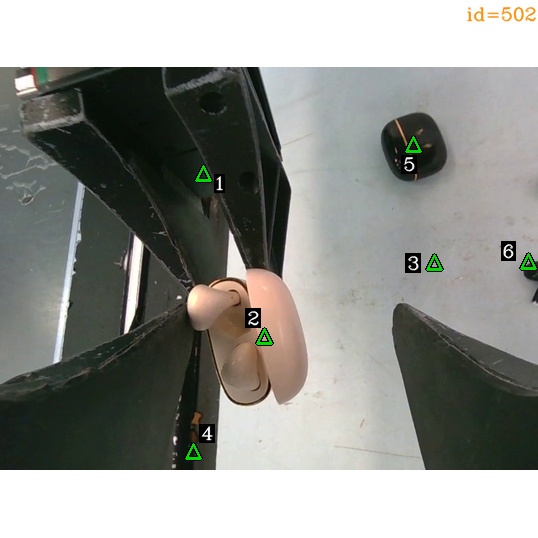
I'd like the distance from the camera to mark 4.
Roughly 0.308 metres
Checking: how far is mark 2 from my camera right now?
Roughly 0.130 metres
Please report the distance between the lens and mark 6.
Roughly 0.253 metres
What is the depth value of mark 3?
Roughly 0.271 metres
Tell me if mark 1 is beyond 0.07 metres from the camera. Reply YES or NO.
YES
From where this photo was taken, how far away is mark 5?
Roughly 0.269 metres
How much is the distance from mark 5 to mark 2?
Roughly 0.215 metres
